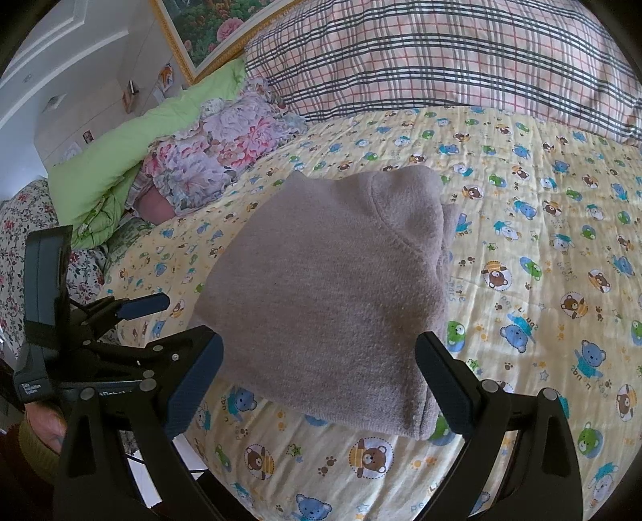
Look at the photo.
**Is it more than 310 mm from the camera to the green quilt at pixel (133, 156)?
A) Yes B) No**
A

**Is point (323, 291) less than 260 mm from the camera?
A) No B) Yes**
B

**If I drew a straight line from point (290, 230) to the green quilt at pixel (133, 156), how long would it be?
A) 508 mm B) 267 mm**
A

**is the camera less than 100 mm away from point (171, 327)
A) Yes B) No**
B

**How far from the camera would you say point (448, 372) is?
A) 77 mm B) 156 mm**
A

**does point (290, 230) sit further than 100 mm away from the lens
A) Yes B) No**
A

